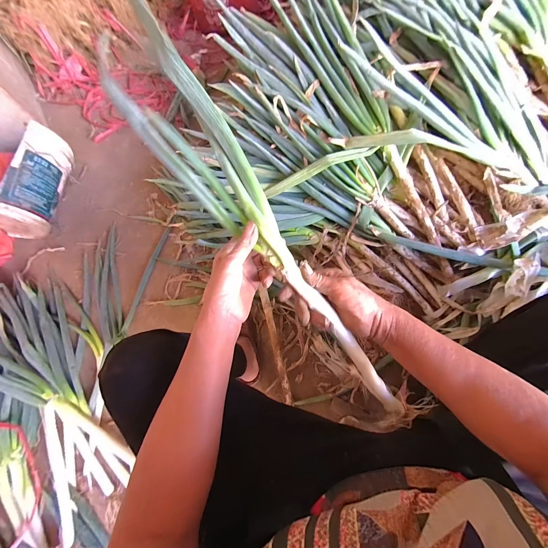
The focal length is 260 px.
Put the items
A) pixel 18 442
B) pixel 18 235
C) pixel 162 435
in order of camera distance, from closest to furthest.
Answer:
pixel 162 435, pixel 18 442, pixel 18 235

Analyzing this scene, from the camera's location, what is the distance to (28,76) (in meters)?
1.211

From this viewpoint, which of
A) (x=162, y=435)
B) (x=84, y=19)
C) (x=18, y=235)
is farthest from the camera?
(x=84, y=19)

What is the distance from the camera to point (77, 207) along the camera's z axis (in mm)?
978

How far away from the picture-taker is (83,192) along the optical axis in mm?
1005

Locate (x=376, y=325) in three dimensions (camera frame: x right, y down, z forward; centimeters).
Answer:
(12.9, 6.4, 31.4)

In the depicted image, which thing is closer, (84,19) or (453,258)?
(453,258)

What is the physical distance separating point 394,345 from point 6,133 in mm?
1575

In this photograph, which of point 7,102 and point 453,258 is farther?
point 7,102

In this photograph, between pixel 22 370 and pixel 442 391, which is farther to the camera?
pixel 22 370

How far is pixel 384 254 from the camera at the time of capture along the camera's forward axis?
27.52 inches

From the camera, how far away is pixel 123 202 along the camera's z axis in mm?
985

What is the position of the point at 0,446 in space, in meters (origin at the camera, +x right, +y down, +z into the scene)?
(-0.713, 0.452, 0.703)

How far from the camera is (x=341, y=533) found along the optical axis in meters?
0.219

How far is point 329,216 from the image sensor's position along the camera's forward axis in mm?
674

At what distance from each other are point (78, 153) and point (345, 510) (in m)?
1.379

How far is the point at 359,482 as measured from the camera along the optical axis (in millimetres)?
292

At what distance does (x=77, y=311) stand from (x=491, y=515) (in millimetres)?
1030

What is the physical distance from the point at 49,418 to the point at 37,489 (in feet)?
0.554

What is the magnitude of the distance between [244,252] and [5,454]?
0.917 meters

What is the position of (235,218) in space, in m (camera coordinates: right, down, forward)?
(-0.048, -0.072, 0.328)

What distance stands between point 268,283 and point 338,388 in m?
0.496

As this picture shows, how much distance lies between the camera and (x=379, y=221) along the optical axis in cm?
64.2
